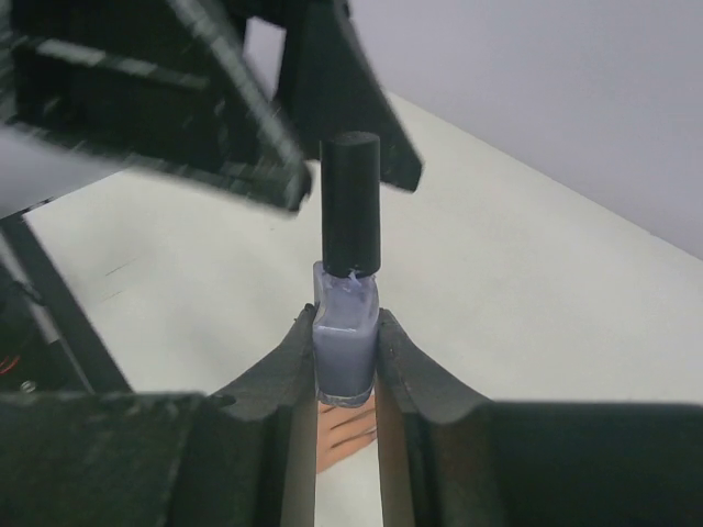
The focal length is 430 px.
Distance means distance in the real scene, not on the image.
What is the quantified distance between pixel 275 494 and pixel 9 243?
77.4 centimetres

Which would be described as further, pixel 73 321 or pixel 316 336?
pixel 73 321

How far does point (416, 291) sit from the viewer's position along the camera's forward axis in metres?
0.585

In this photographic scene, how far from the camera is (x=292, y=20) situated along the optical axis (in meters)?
0.178

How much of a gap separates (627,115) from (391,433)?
686 mm

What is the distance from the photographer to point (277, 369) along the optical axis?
0.093 m

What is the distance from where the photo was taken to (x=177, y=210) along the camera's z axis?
68.6 centimetres

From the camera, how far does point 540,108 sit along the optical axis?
2.278ft

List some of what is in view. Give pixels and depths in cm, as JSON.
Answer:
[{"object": "black cap", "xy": [350, 217], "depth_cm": 10.8}, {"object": "small purple bottle", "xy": [345, 349], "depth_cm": 11.4}]

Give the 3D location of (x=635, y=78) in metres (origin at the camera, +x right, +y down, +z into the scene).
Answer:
(0.383, -0.259, 0.575)

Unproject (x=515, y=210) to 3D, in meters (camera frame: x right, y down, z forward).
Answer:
(0.263, -0.096, 0.690)

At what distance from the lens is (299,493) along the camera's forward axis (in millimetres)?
86

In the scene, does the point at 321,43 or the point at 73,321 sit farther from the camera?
the point at 73,321

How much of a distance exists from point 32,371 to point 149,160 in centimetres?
52.0

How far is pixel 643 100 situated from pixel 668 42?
7.3cm

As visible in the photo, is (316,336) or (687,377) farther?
(687,377)

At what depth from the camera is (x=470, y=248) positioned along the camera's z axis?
63.7 centimetres

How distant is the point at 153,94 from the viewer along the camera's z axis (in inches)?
4.27
